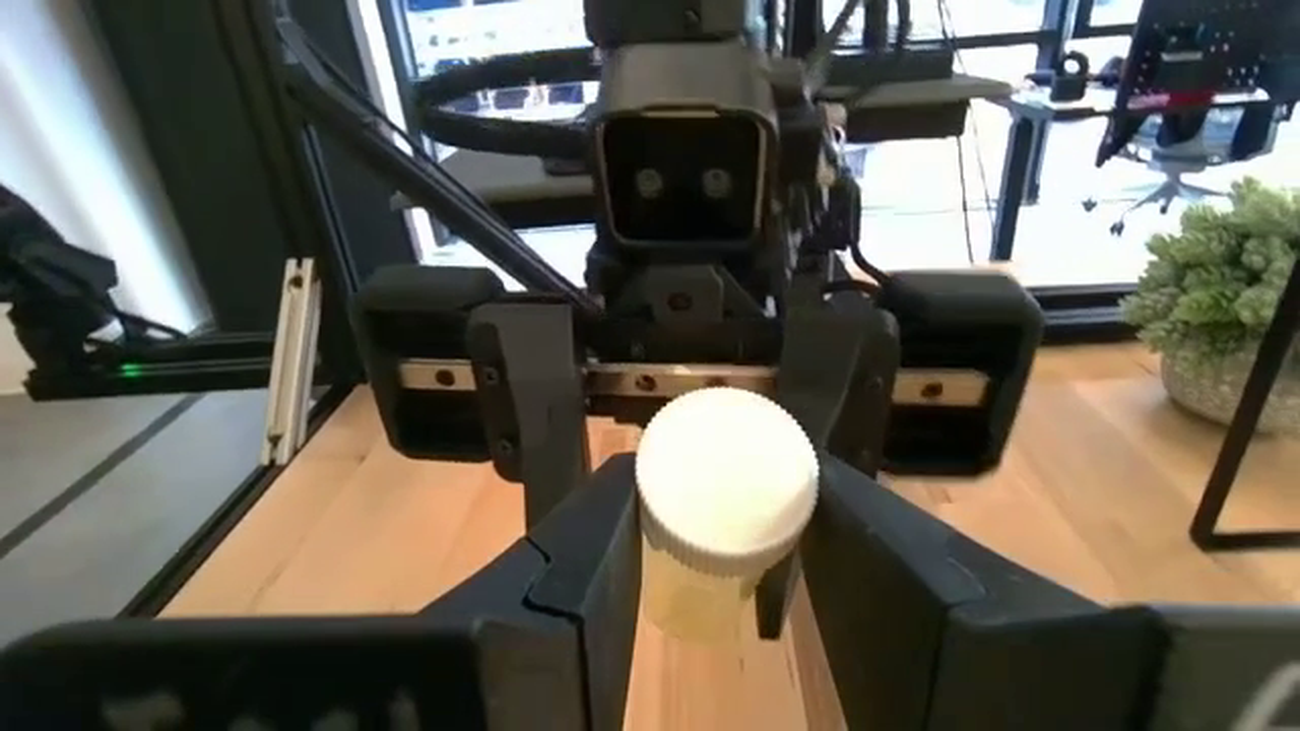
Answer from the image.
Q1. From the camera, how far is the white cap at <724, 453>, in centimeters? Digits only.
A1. 9.4

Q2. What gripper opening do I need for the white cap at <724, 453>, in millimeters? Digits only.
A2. 25

